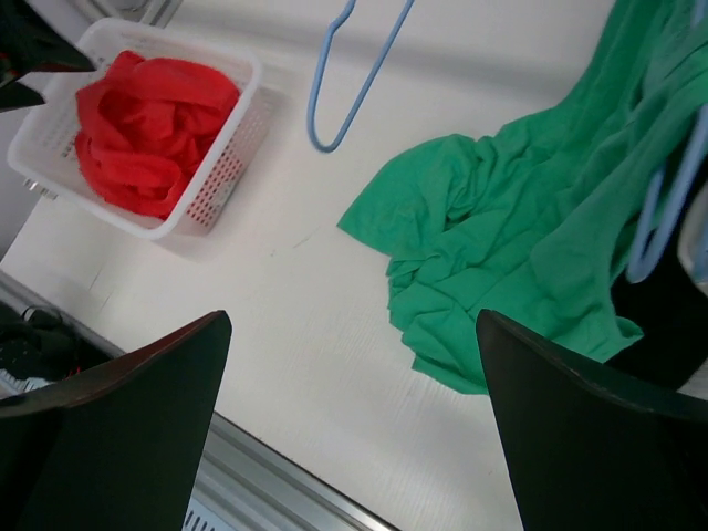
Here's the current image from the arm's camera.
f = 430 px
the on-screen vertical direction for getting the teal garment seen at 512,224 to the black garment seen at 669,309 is down
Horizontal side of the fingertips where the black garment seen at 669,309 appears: right
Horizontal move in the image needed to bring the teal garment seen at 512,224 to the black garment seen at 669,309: right.
